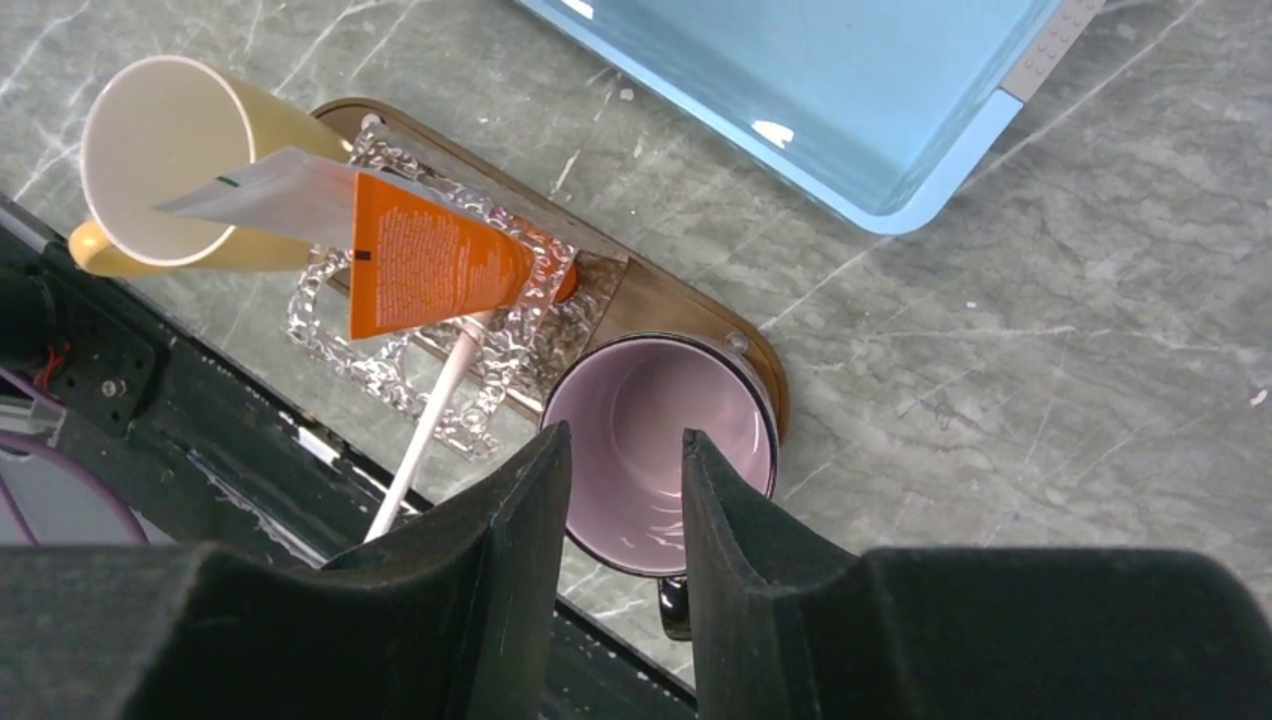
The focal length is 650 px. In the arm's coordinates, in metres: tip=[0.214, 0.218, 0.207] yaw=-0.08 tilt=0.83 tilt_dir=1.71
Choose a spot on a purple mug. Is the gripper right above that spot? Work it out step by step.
Purple mug: at (656, 383)
Spot straight below the gripper: (719, 375)
Error right in the image ≈ -0.029 m
Error up in the image ≈ -0.003 m
Image right, in the arm's axes = (cos(yaw), sin(yaw)) = (cos(-0.08), sin(-0.08)) = (0.997, -0.080)
Image up, in the arm's axes = (-sin(yaw), cos(yaw)) = (0.080, 0.997)
Move = error right × image right + error up × image up = -0.029 × (0.997, -0.080) + (-0.003) × (0.080, 0.997) = (-0.029, -0.001) m
Target = tip + move = (0.214, 0.218) + (-0.029, -0.001) = (0.185, 0.217) m
Distance to move = √((-0.029)² + (-0.001)²) = 0.029 m
Lined up (within 0.02 m)? 0.029 ≥ 0.02, so no
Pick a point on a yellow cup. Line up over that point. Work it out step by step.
Yellow cup: at (183, 123)
Spot straight below the gripper: (719, 375)
Error right in the image ≈ -0.221 m
Error up in the image ≈ 0.112 m
Image right, in the arm's axes = (cos(yaw), sin(yaw)) = (cos(-0.08), sin(-0.08)) = (0.997, -0.080)
Image up, in the arm's axes = (-sin(yaw), cos(yaw)) = (0.080, 0.997)
Move = error right × image right + error up × image up = -0.221 × (0.997, -0.080) + 0.112 × (0.080, 0.997) = (-0.211, 0.129) m
Target = tip + move = (0.214, 0.218) + (-0.211, 0.129) = (0.003, 0.347) m
Distance to move = √((-0.211)² + 0.129²) = 0.247 m
Already lined up (within 0.02 m)? 0.247 ≥ 0.02, so no
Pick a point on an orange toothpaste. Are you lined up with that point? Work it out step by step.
Orange toothpaste: at (438, 266)
Spot straight below the gripper: (719, 375)
Error right in the image ≈ -0.075 m
Error up in the image ≈ 0.044 m
Image right, in the arm's axes = (cos(yaw), sin(yaw)) = (cos(-0.08), sin(-0.08)) = (0.997, -0.080)
Image up, in the arm's axes = (-sin(yaw), cos(yaw)) = (0.080, 0.997)
Move = error right × image right + error up × image up = -0.075 × (0.997, -0.080) + 0.044 × (0.080, 0.997) = (-0.071, 0.050) m
Target = tip + move = (0.214, 0.218) + (-0.071, 0.050) = (0.143, 0.268) m
Distance to move = √((-0.071)² + 0.050²) = 0.087 m
Lined up (within 0.02 m)? 0.087 ≥ 0.02, so no
